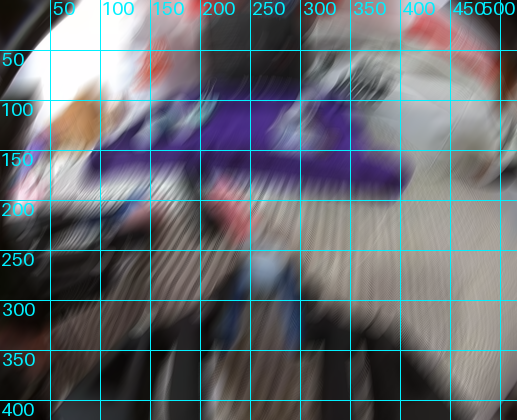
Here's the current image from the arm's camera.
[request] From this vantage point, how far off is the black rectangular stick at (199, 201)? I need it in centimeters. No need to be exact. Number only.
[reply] 16
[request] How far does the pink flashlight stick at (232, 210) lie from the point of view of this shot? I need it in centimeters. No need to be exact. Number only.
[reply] 15
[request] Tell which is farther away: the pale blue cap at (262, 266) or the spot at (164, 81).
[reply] spot at (164, 81)
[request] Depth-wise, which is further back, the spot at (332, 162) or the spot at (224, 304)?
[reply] spot at (332, 162)
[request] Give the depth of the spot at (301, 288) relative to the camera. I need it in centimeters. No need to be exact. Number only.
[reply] 9
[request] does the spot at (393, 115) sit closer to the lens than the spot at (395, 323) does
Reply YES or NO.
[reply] NO
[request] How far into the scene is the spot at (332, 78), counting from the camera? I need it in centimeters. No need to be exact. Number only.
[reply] 27
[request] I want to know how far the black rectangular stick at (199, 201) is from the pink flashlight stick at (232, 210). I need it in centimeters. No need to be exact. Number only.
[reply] 3
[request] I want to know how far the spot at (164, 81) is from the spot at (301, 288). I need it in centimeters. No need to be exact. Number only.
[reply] 47
